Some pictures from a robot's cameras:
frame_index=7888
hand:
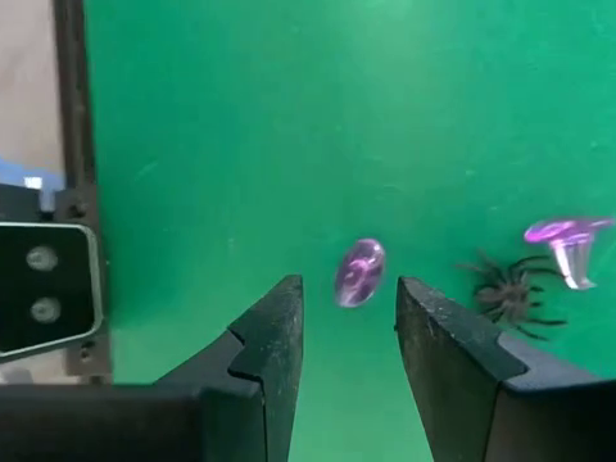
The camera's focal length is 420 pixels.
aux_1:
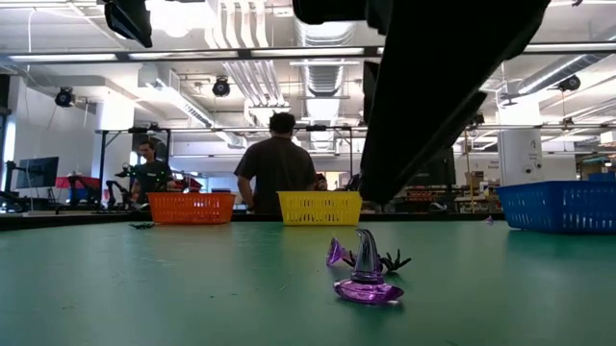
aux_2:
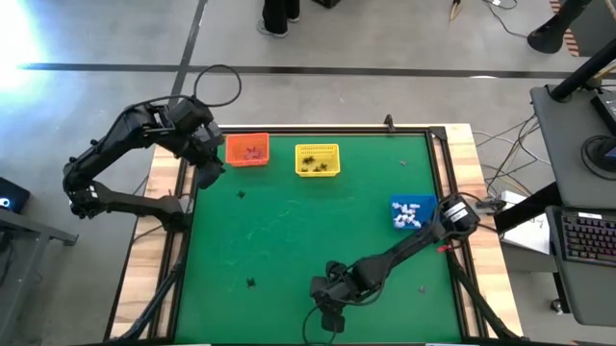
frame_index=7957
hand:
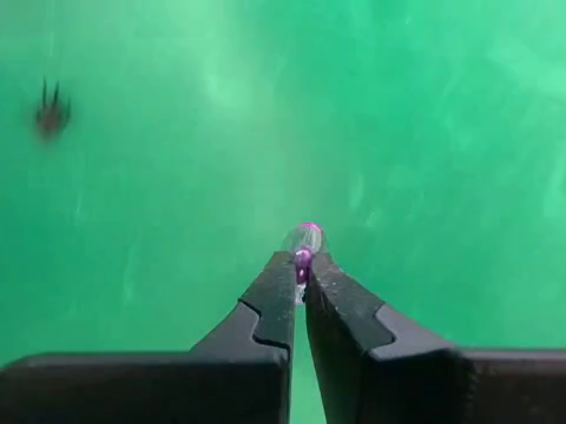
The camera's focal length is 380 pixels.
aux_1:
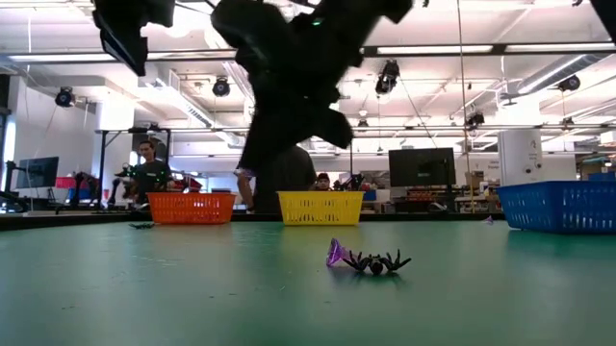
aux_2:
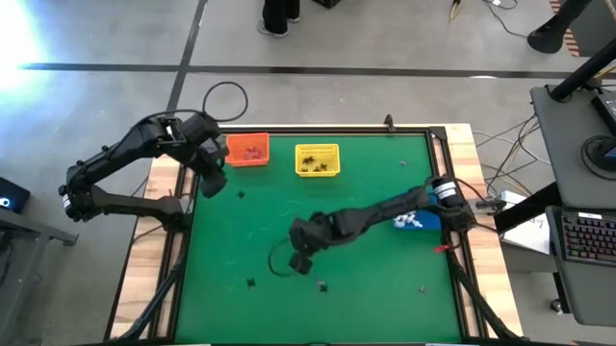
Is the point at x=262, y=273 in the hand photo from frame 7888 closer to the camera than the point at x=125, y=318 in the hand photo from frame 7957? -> yes
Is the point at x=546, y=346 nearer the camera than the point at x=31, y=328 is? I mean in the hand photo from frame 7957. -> yes
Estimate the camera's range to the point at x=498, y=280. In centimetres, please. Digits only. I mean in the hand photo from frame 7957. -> 15.8
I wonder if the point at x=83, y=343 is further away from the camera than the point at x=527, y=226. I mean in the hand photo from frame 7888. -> yes
